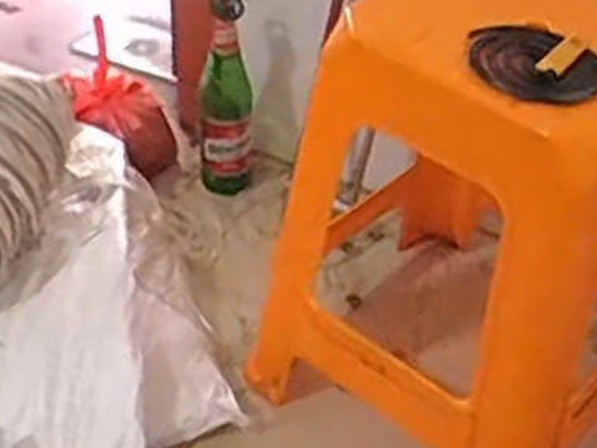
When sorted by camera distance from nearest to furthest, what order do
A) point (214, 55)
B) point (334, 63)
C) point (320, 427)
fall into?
point (334, 63), point (320, 427), point (214, 55)

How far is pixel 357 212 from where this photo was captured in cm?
141.1

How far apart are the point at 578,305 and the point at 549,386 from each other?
0.098 m

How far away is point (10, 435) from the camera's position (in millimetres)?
1030

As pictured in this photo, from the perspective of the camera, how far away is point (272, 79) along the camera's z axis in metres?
1.474

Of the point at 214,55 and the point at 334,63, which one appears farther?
the point at 214,55

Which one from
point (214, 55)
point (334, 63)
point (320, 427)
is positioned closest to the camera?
point (334, 63)

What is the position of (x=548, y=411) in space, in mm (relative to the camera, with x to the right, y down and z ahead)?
(253, 190, 988)

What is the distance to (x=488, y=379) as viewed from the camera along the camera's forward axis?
0.954 meters

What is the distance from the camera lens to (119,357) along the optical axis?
1.068 metres

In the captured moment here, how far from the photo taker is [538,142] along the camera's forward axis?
78.5cm

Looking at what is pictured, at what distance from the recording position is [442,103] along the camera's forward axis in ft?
2.725

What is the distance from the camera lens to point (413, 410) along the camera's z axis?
1.011m

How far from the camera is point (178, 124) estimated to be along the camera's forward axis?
1572mm

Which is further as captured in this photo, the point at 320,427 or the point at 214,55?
the point at 214,55

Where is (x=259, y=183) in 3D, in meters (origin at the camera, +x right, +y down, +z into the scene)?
(-0.058, -0.061, 1.507)

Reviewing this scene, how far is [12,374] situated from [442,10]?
1.920ft

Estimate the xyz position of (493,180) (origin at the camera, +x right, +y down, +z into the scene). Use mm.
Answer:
(167, -37, 837)

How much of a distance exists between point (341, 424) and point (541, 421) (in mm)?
254

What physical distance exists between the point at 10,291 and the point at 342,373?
404mm

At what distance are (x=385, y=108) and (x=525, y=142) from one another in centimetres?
14.8

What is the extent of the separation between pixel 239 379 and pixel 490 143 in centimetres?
53.2
